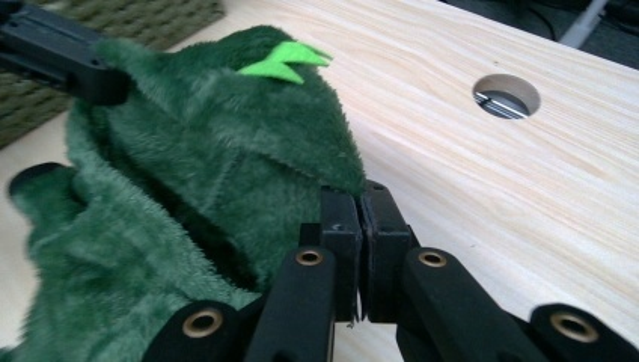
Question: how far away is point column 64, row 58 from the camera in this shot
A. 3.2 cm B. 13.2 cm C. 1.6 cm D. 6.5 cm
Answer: B.

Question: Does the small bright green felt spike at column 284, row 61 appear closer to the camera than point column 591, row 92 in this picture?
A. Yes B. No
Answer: A.

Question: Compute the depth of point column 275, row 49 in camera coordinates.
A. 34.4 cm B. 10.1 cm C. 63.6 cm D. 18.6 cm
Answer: B.

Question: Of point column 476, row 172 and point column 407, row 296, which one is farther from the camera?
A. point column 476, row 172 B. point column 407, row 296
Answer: A.

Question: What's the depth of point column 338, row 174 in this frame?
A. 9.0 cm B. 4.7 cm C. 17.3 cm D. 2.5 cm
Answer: A.

